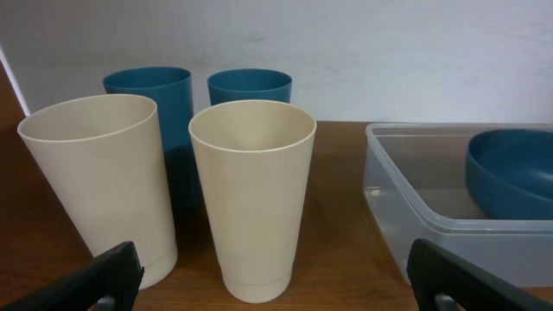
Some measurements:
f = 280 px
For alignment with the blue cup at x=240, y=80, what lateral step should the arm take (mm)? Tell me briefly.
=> About 43 millimetres left.
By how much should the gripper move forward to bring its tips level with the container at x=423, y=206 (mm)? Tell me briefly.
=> 126 millimetres or so.
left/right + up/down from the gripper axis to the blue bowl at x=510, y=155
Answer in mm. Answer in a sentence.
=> You'd move 312 millimetres right and 90 millimetres down.
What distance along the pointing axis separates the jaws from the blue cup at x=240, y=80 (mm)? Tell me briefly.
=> About 264 millimetres.
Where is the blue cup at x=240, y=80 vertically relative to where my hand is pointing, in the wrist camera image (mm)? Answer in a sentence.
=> You need 7 millimetres up.
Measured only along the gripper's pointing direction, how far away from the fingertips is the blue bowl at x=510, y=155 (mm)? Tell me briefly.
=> Approximately 265 millimetres.
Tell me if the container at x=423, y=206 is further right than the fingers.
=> Yes
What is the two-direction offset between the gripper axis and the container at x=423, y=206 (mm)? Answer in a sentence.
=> You'd move 126 millimetres right and 72 millimetres down.
